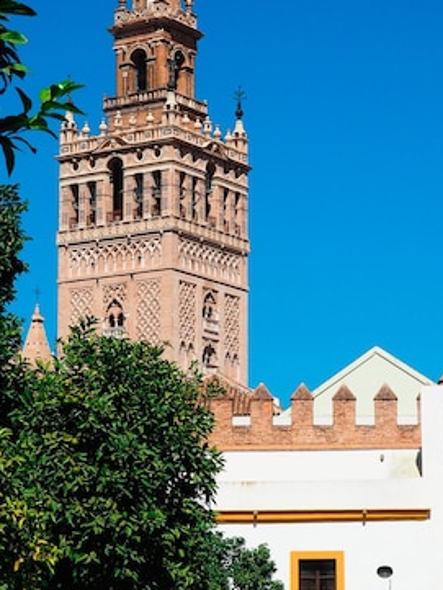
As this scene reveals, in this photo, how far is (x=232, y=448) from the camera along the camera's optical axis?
4949 centimetres

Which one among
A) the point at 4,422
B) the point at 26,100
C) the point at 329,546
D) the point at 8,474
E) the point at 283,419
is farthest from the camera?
the point at 283,419

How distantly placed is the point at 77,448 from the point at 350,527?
2551cm

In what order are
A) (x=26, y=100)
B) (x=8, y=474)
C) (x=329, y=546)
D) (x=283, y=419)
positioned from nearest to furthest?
1. (x=26, y=100)
2. (x=8, y=474)
3. (x=329, y=546)
4. (x=283, y=419)

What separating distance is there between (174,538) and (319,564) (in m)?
25.6

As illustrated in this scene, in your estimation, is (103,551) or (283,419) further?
(283,419)

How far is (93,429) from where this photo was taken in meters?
21.0

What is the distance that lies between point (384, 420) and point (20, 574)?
33.2 meters

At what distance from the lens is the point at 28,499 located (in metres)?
18.3

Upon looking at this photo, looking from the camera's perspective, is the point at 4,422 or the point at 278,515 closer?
the point at 4,422

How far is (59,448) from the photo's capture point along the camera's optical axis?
20.7 m

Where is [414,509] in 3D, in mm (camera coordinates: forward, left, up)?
(45812, -4973, -5521)

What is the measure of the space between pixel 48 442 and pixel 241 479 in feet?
93.7

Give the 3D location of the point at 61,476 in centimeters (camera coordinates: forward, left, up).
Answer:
(2031, 183, -207)

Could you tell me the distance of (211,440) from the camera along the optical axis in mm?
49682

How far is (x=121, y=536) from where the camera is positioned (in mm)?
20167

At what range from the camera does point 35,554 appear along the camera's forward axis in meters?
16.9

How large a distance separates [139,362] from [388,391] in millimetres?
28893

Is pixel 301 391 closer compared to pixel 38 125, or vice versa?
pixel 38 125

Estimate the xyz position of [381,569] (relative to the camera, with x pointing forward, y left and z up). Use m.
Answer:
(45.62, -4.11, -7.05)

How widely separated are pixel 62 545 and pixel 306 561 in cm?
2672

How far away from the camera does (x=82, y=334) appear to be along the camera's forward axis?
74.1 feet

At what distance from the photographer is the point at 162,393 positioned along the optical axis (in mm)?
21794
